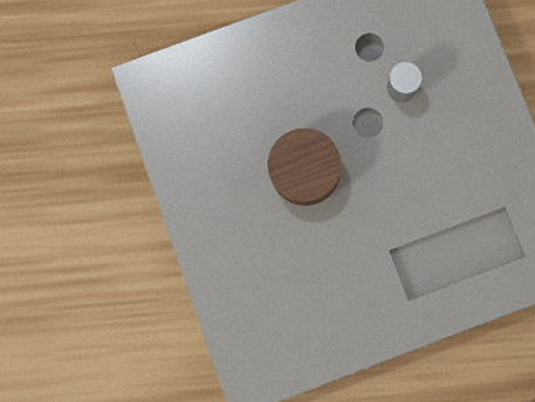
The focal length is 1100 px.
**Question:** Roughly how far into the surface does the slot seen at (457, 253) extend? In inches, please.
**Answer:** 0.2 in

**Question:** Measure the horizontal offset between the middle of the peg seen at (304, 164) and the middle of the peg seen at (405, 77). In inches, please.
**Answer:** 2.2 in

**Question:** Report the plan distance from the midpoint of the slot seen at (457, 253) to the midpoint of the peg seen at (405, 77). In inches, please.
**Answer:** 3.0 in

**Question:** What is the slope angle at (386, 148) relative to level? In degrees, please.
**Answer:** 0 degrees

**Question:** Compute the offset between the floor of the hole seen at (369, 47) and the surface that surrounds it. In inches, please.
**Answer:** 0.4 in

